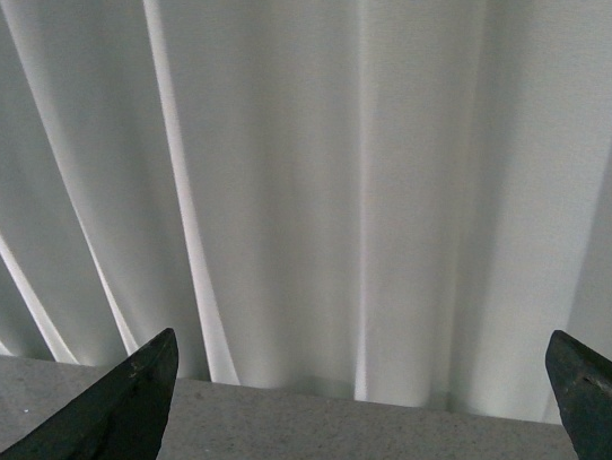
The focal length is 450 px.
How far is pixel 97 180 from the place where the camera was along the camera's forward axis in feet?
1.56

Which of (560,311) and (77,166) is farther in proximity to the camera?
(77,166)

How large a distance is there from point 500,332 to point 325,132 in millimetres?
284

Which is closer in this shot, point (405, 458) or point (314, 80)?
point (314, 80)

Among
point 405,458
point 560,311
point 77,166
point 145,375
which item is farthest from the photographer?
point 405,458

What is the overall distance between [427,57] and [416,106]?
0.127 ft

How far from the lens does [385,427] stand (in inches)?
21.10

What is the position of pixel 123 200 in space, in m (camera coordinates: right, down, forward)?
(-0.201, -0.032, 0.499)

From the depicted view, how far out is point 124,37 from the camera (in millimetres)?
415

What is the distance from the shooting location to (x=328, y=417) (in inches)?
21.92

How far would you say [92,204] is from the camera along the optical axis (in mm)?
486

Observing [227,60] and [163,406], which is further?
[227,60]

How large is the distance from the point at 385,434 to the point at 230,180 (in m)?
0.35

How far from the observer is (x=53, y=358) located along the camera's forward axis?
2.326 ft

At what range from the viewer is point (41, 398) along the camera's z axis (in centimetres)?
62.1

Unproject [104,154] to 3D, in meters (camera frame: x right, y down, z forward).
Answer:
(-0.208, -0.078, 0.468)

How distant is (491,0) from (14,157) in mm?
506

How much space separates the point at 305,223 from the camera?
0.49 m

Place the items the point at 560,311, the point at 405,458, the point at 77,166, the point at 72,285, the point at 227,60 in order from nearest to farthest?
the point at 227,60, the point at 560,311, the point at 77,166, the point at 405,458, the point at 72,285

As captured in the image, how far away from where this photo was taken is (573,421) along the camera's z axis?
8.8 centimetres

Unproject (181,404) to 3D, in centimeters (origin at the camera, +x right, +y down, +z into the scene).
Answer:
(-16.6, 23.2, 59.5)

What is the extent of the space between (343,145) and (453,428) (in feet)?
1.18

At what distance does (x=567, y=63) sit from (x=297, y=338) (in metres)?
0.42
